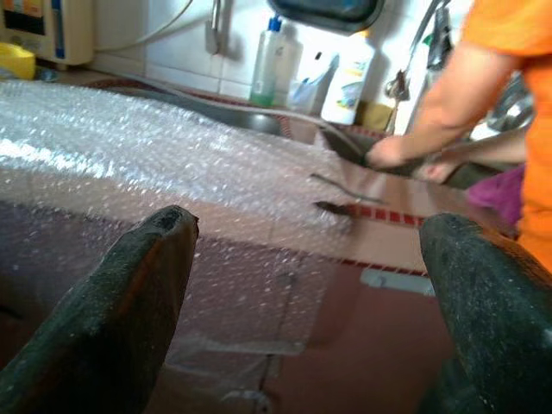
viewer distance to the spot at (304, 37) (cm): 86.2
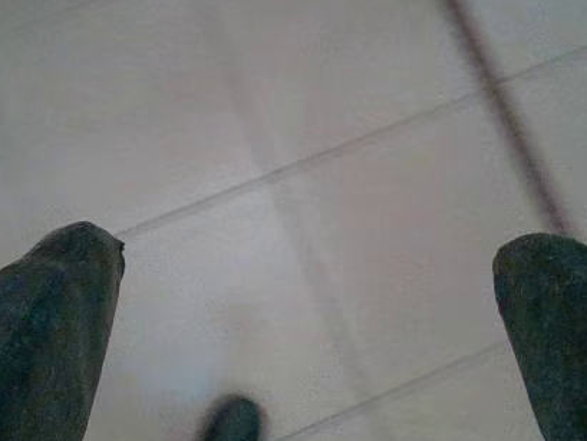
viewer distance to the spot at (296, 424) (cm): 67.3
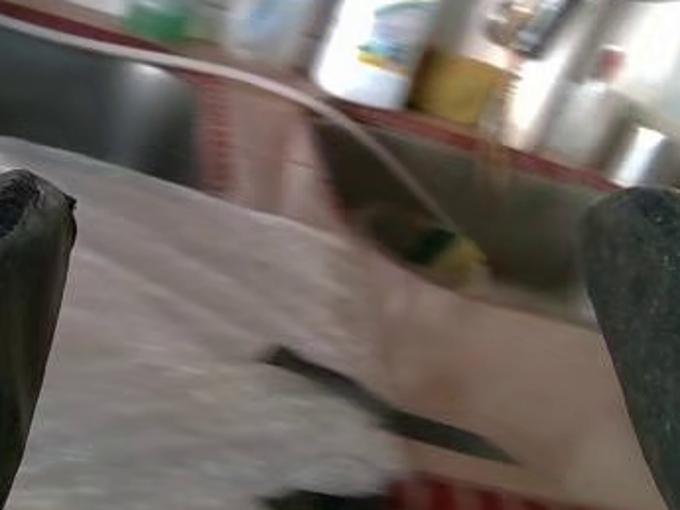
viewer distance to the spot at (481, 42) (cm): 80.6
